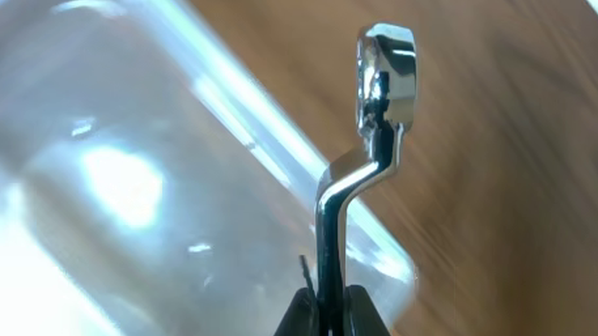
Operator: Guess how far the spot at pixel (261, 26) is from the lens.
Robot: Close to 336 mm.
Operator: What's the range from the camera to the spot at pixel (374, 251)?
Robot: Estimated at 335 mm.
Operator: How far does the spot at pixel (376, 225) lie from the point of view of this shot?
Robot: Maybe 336 mm.
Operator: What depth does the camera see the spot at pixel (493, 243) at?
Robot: 348 mm or so.
